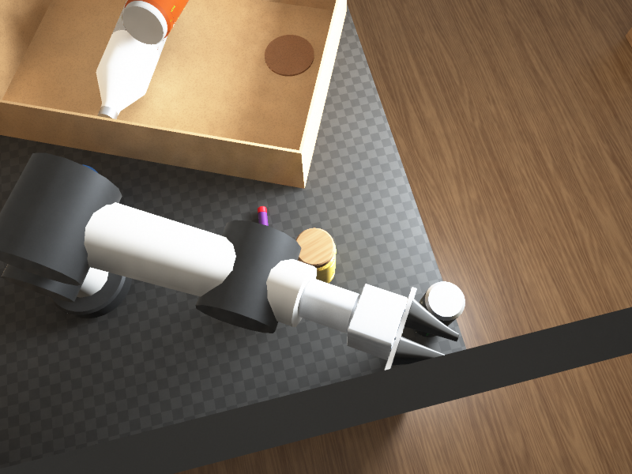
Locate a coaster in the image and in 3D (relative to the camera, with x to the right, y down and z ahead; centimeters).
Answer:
(289, 55), at (-5.1, -34.7, 98.6)

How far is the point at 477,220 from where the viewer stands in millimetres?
1774

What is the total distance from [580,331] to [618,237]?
5.742ft

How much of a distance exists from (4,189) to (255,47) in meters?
0.523

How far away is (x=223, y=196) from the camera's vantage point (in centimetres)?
89.0

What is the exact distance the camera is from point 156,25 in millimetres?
840

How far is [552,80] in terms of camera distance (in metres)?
1.974

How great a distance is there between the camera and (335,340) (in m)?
0.798

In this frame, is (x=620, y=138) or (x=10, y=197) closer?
(x=10, y=197)

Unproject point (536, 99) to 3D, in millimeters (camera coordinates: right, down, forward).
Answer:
(833, -517, 1945)

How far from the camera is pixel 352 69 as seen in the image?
980mm

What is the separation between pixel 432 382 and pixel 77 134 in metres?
0.824

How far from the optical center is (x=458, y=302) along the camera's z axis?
67.9cm

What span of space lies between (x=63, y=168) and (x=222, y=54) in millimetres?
576

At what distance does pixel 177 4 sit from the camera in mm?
871

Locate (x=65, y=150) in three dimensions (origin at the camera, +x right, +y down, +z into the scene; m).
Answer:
(-0.452, -0.156, 0.928)

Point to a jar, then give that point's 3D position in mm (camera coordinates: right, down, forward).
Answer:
(151, 18), at (-266, -352, 831)

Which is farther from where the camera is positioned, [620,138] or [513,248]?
[620,138]

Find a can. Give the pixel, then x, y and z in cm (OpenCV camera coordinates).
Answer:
(443, 303), at (16.8, 8.8, 67.9)
